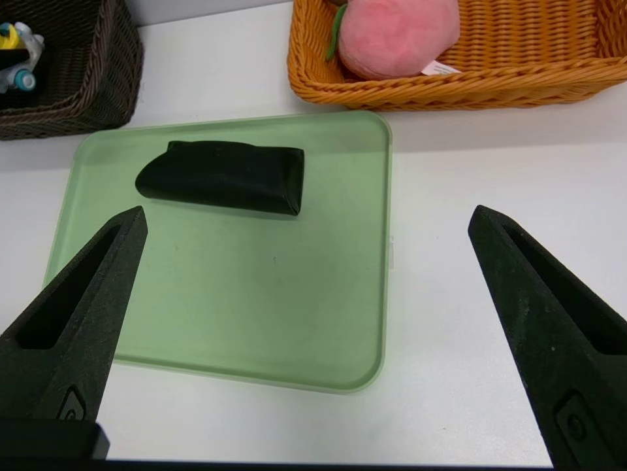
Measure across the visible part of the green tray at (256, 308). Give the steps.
True size ~ 27.2 cm
Edge pixels: (212, 374), (223, 122)
Apparent size = sqrt((223 - 212)**2 + (374 - 122)**2) = 252 px
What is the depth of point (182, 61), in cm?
53.4
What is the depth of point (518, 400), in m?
0.325
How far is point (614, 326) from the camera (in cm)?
7.9
